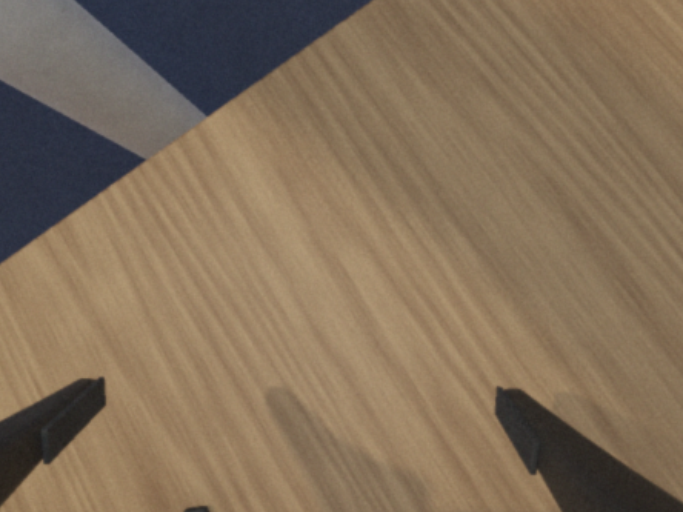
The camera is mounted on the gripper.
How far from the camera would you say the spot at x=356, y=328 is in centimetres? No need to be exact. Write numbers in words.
Twenty-one centimetres.
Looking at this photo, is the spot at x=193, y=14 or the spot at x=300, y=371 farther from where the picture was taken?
The spot at x=193, y=14.
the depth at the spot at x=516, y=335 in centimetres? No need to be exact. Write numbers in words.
Twenty centimetres.
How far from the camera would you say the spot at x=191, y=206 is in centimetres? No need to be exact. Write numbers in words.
Twenty-three centimetres.
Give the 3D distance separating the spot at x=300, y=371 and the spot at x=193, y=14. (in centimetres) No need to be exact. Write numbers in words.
Fifty-seven centimetres.
